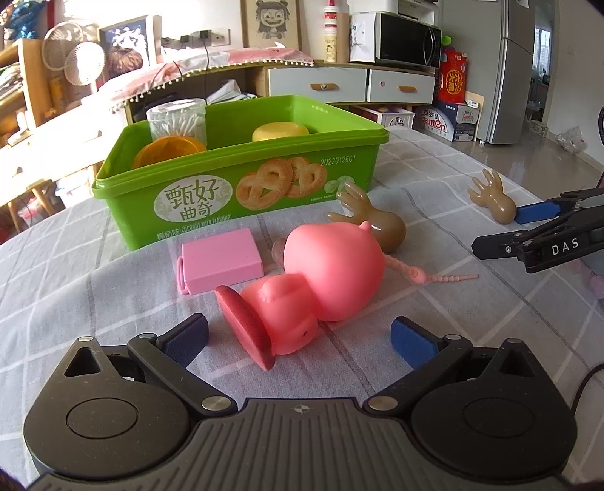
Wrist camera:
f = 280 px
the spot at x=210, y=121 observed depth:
12.9 inches
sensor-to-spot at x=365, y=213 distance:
7.5 inches
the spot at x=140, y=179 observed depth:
6.2 inches
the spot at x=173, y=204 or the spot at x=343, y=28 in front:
the spot at x=173, y=204
